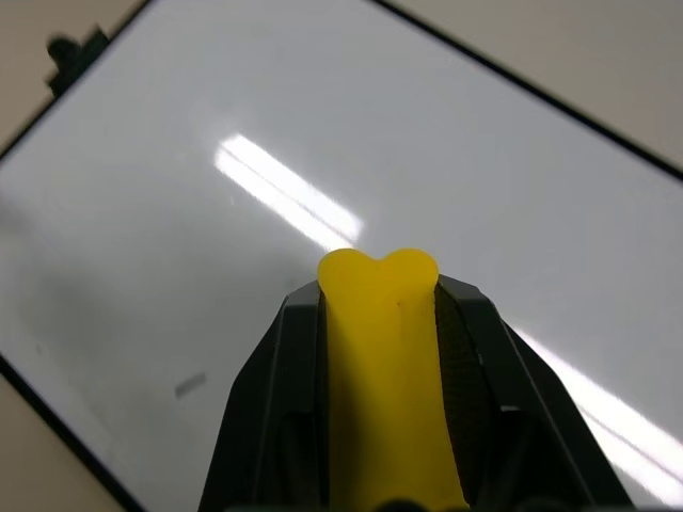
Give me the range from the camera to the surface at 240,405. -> 64 mm
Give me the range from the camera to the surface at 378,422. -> 83 mm
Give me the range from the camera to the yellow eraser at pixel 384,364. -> 86 mm
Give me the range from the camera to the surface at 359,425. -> 83 mm
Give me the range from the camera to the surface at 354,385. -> 85 mm
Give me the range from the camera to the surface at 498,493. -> 65 mm
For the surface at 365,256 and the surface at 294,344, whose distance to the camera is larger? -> the surface at 365,256
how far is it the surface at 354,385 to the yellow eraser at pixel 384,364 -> 7 mm
